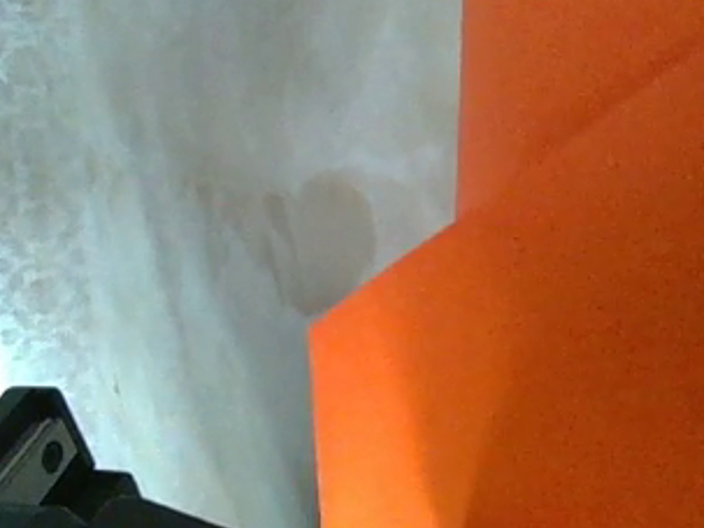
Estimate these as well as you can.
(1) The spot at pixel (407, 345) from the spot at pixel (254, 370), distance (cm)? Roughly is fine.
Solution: 11 centimetres
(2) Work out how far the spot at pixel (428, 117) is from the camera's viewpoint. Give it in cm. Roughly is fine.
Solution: 12 centimetres
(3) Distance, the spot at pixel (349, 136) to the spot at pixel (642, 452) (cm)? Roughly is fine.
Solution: 8 centimetres
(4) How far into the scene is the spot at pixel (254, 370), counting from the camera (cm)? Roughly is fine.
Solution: 19 centimetres
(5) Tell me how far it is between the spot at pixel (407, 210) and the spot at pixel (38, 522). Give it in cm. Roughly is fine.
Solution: 7 centimetres
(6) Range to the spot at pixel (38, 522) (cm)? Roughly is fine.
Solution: 14 centimetres
